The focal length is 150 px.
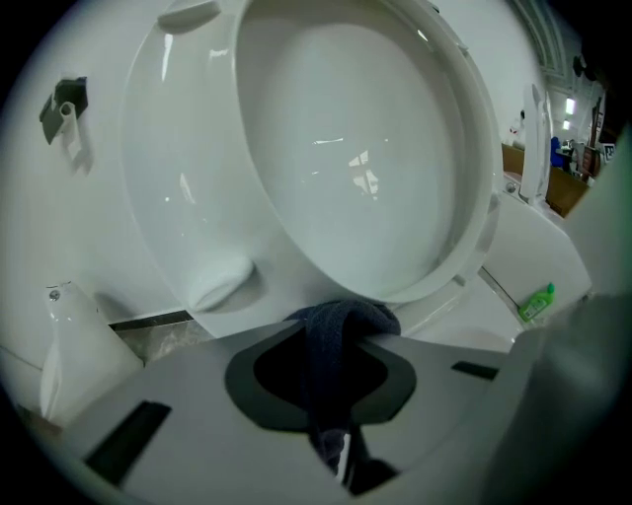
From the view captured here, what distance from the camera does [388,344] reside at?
6.3cm

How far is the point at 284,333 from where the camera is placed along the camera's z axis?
7.4 cm

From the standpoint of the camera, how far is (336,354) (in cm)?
7.1
